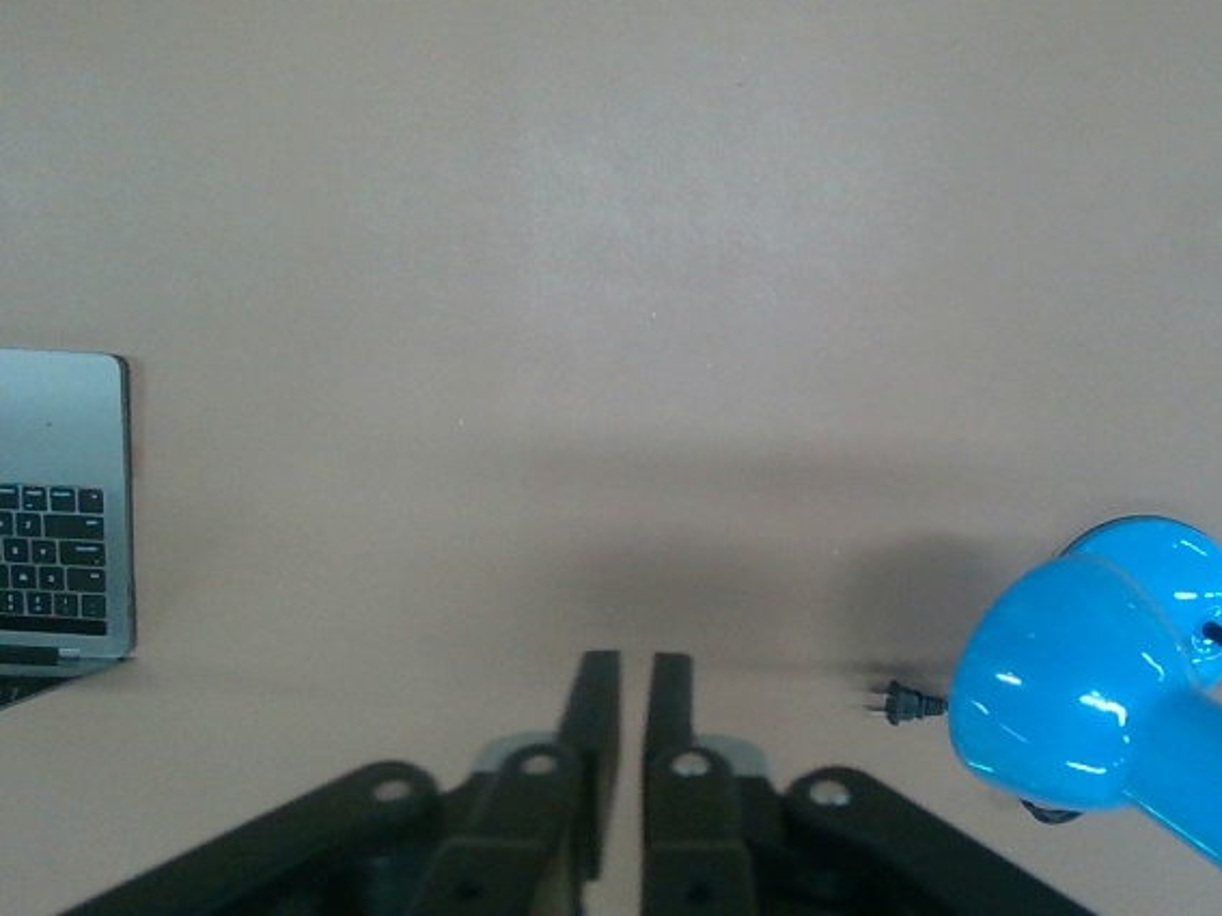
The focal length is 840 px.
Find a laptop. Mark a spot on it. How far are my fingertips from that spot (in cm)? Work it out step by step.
Where the fingertips would meet: pixel (640, 705), depth: about 16.4 cm
Laptop: pixel (65, 399), depth: about 54.9 cm
Ahead = object depth - fingertip depth = 54.9 - 16.4 = 38.5 cm
Right of the fingertips: about -40.7 cm
Down from the fingertips: about -6.1 cm
Total distance = sqrt(ahead^2 + right^2 + down^2) = sqrt(38.5^2 + (-40.7)^2 + (-6.1)^2) = 56.4 cm
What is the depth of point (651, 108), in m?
0.532
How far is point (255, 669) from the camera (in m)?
0.577
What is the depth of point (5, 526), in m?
0.559
